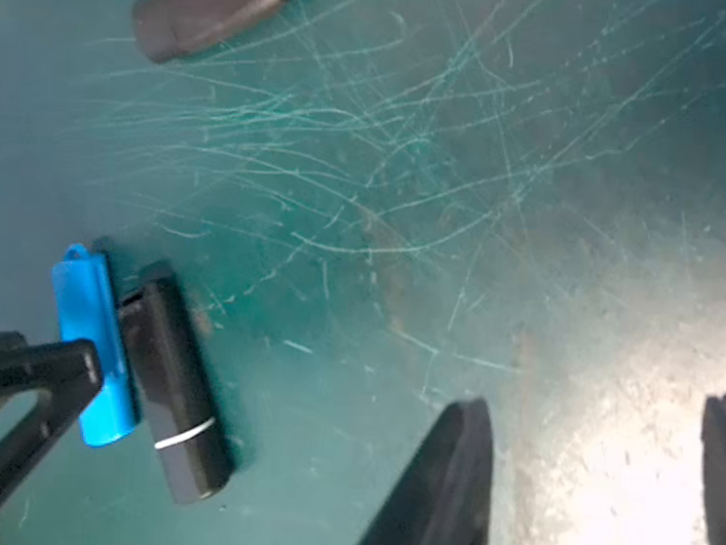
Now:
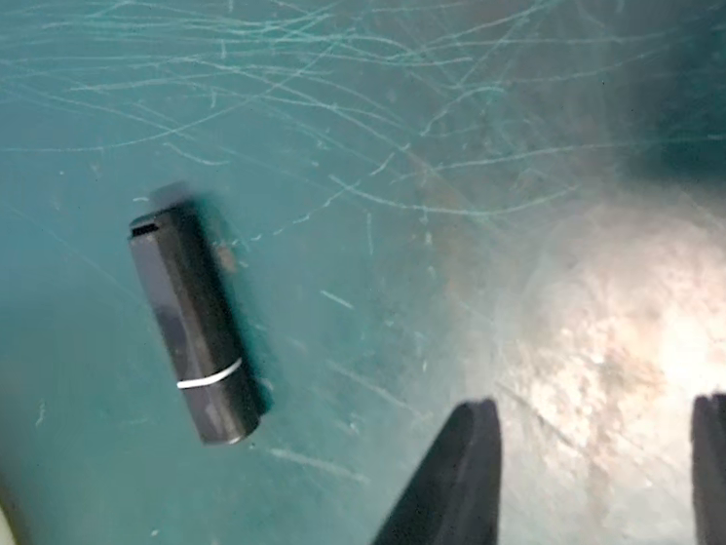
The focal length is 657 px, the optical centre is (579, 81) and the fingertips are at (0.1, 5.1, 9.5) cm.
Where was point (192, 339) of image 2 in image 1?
[170, 397]
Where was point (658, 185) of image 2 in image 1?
[551, 204]
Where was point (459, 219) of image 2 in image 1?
[398, 256]
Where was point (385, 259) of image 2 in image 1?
[338, 302]
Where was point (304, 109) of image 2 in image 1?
[271, 177]
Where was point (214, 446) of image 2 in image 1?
[187, 508]
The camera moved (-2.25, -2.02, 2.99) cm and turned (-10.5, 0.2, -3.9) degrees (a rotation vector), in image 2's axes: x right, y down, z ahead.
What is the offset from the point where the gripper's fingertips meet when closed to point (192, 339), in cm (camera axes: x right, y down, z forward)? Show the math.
Match in image 1: (170, 397)
Lens distortion: small
With the camera's turn undone = (170, 397) rotated by (10.5, -0.2, 3.9) degrees = (177, 234)
Parallax in y = 234 - 339 = -105 px
Pixels from centre = 234 - 81 = 153 px
Depth = (focal length * move down - pixels from centre * move ahead) / parallax = (657 * (-2.02) - 153 * 2.99) / (-105) = (-1327.14 - 457.47) / (-105) = -1784.61 / (-105) = 17.0 cm
Right of the camera ≈ -10.1 cm
Down from the camera ≈ 6.3 cm
From the fingertips = (right, down, depth) - fingertips = (-10.1, 6.3, 17.0) - (0.1, 5.1, 9.5) = (-10.2, 1.2, 7.5) cm
Would the fingertips close on that exact spot? no
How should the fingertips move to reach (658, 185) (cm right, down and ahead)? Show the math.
Match in image 1: (551, 204)
Lens distortion: small
With the camera's turn undone = (551, 204) rotated by (10.5, -0.2, 3.9) degrees = (545, 80)
Parallax in x = 545 - 658 = -113 px
Pixels from centre = 545 - 579 = -34 px
Depth = (focal length * move right - pixels from centre * move ahead) / parallax = (657 * (-2.25) - (-34) * 2.99) / (-113) = (-1478.25 - (-101.66)) / (-113) = -1376.59 / (-113) = 12.2 cm
Right of the camera = (x - centre x) * depth / focal length = (658 - 579) * 12.2 / 657 = 1.5 cm
Down from the camera = (y - centre y) * depth / focal length = (185 - 81) * 12.2 / 657 = 1.9 cm
From the fingertips = (right, down, depth) - fingertips = (1.5, 1.9, 12.2) - (0.1, 5.1, 9.5) = (1.4, -3.2, 2.7) cm
Would the fingertips close on that exact spot? no
